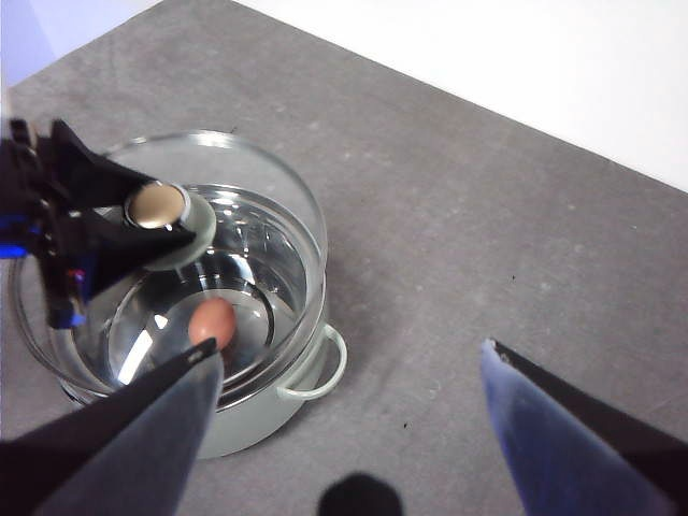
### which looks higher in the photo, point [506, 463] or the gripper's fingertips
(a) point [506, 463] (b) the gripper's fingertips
b

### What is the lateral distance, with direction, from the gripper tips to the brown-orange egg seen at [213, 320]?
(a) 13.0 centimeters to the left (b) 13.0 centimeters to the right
a

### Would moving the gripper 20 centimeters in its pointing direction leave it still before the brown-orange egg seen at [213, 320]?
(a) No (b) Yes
b

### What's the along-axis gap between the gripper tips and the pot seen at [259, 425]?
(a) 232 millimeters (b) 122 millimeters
a

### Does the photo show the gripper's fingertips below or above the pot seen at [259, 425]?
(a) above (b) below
a

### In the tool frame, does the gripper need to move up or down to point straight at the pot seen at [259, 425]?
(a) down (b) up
a

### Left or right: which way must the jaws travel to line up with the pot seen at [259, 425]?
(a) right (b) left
b

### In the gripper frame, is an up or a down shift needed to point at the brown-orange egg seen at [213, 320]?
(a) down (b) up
a

